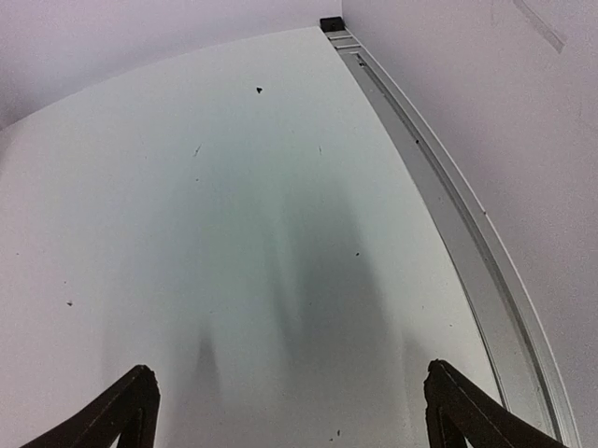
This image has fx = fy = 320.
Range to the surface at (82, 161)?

24.2 centimeters

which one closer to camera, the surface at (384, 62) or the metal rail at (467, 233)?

the metal rail at (467, 233)

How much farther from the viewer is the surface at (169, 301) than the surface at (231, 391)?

2.8 centimeters

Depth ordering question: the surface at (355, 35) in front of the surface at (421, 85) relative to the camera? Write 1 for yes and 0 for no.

0

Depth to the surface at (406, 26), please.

22.2 centimeters

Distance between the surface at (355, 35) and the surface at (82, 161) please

33.1 centimeters

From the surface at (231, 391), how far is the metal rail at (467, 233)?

16.0 centimeters

